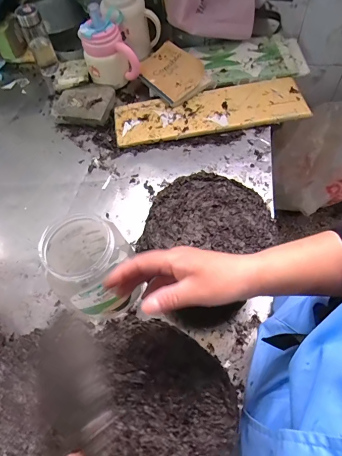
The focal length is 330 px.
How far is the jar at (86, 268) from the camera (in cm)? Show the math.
Edges: (75, 215), (107, 317)
Actual size ≈ 18.3 cm
Size in the image = √((107 − 75)² + (317 − 215)²) = 107 px
Distance = focal length × actual size ÷ size in the image = 330 × 18.3 ÷ 107 = 56.4 cm
